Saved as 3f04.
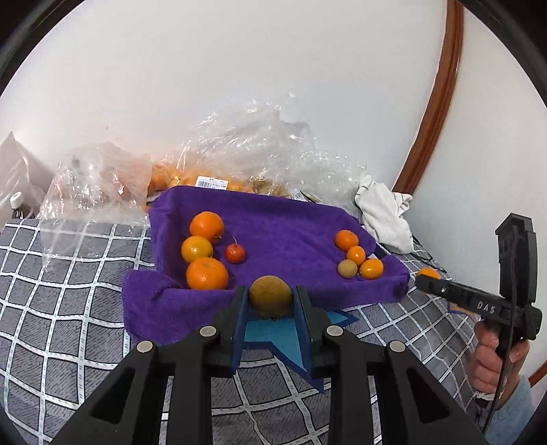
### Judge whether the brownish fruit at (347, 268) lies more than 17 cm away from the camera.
Yes

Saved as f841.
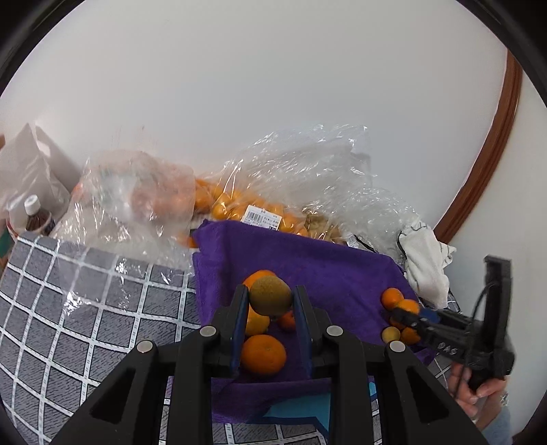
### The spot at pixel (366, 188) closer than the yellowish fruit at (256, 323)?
No

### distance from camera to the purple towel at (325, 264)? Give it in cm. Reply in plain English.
In camera coordinates, the purple towel at (325, 264) has a depth of 32.9 cm.

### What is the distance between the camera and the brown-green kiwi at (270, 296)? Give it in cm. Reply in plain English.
The distance between the lens and the brown-green kiwi at (270, 296) is 11.4 cm.

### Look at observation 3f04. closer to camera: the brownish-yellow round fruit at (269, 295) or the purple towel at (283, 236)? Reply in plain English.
Looking at the brownish-yellow round fruit at (269, 295) and the purple towel at (283, 236), what sits nearer the lens is the brownish-yellow round fruit.

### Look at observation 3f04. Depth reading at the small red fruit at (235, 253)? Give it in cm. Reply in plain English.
The small red fruit at (235, 253) sits 23.7 cm from the camera.

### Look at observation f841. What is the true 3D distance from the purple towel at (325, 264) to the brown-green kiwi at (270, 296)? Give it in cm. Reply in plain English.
The brown-green kiwi at (270, 296) lies at a distance from the purple towel at (325, 264) of about 23.2 cm.

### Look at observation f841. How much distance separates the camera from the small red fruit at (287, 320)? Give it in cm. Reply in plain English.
As far as I can tell, the small red fruit at (287, 320) is 20.8 cm from the camera.

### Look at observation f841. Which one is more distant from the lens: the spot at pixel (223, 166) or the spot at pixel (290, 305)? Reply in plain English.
Between the spot at pixel (223, 166) and the spot at pixel (290, 305), the more distant from the lens is the spot at pixel (223, 166).

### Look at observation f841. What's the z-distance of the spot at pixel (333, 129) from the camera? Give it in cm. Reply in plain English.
Seen from the camera, the spot at pixel (333, 129) lies at a depth of 34.5 cm.

